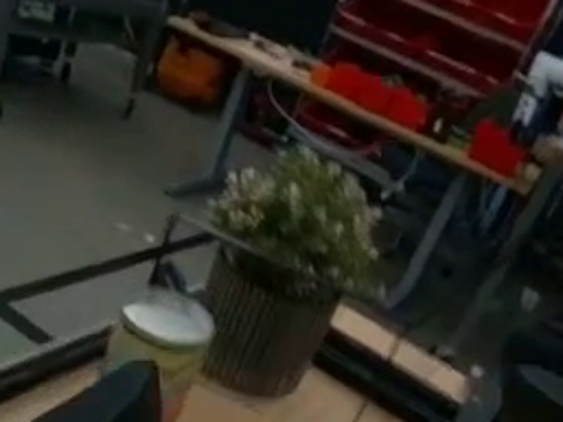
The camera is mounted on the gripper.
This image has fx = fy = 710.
the point at <55, 62>/the point at <42, 311> farther from lens: point at <55, 62>
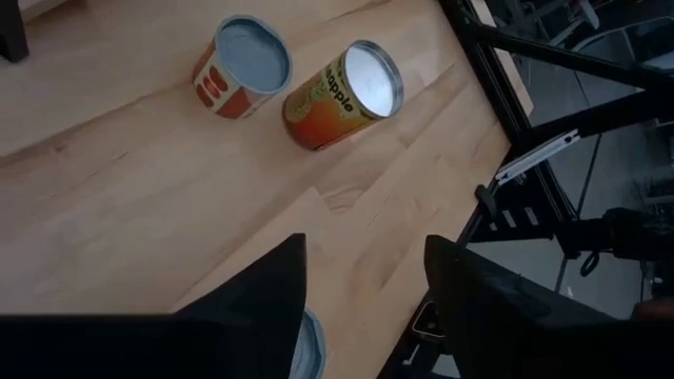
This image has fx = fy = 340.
the point at <139, 27>/the point at <542, 257> farther from lens: point at <542, 257>
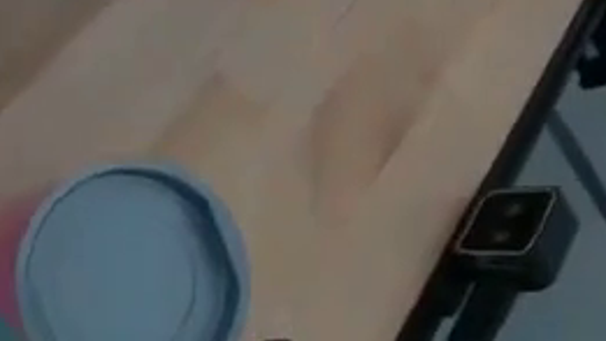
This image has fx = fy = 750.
the point at <356, 151>/the point at <172, 117> farther from lens: point at <356, 151>
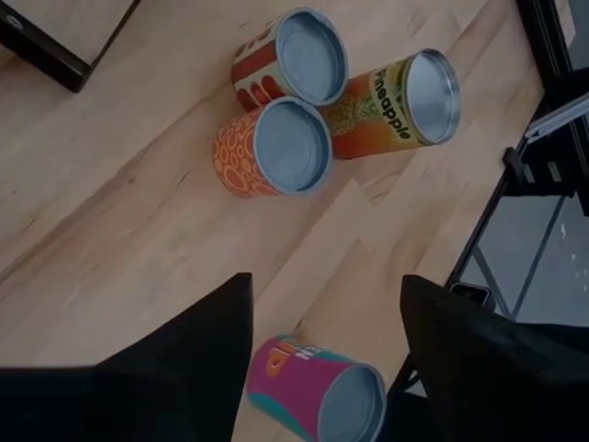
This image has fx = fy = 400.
the point at <16, 85>/the point at <409, 253> farther from lens: point at <409, 253>
